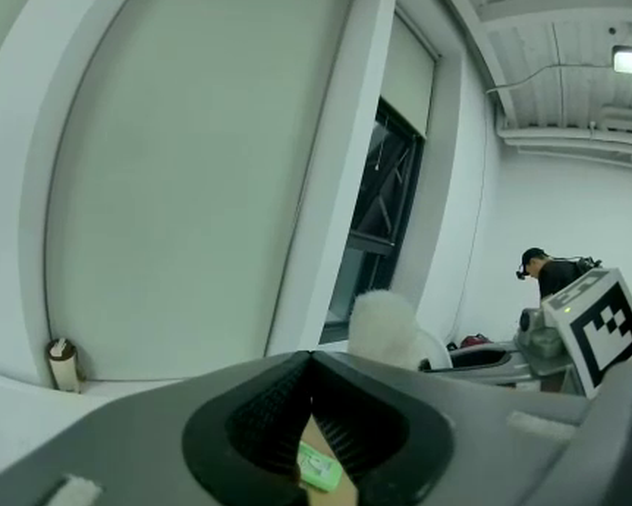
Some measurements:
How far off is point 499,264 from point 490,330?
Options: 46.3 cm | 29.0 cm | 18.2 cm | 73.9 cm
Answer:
73.9 cm
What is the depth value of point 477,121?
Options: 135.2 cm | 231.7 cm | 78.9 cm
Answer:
135.2 cm
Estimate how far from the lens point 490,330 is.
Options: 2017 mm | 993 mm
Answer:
2017 mm
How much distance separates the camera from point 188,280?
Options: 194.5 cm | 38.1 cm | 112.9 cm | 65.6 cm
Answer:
65.6 cm
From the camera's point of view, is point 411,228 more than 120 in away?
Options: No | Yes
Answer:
No
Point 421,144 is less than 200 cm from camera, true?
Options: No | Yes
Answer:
Yes
